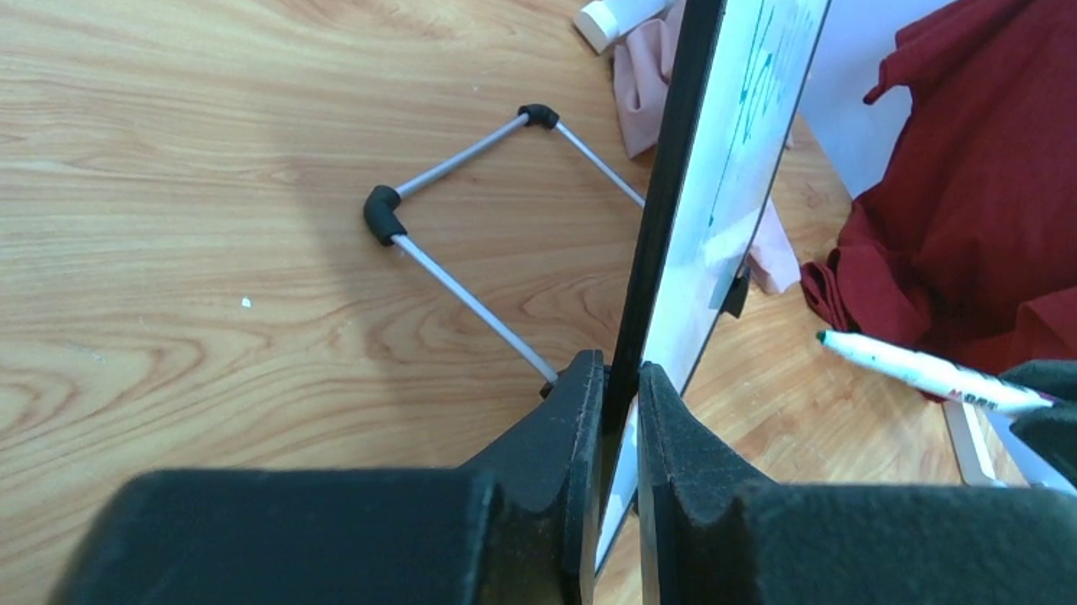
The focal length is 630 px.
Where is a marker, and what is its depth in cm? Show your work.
Position in the image: (929, 373)
Endpoints: (818, 337), (1036, 409)
Apparent span = √((1036 − 818)² + (409 − 337)²) = 230 px
True span ≈ 6.6 cm
Depth = focal length × true span / apparent span = 630 × 6.6 / 230 = 18.1 cm
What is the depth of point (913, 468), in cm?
49.8
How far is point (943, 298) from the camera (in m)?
0.634
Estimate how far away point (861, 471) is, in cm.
43.1
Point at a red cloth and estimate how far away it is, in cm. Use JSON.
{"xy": [1031, 243], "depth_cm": 54.3}
